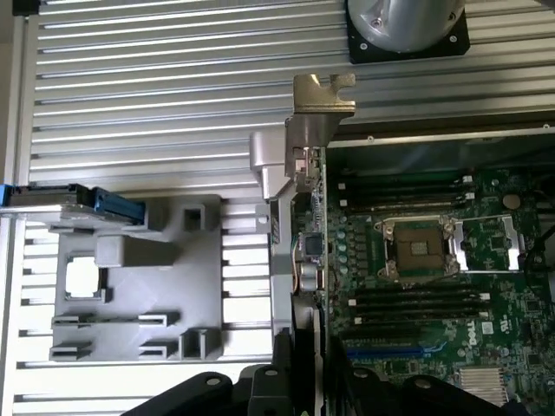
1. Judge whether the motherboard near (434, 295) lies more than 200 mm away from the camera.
yes
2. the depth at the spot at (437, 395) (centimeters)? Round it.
8 cm
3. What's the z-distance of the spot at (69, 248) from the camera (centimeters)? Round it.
45 cm
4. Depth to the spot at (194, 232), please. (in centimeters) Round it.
44 cm
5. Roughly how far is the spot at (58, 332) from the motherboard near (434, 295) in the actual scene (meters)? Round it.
0.47 m
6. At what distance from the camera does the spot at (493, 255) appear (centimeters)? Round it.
40 cm
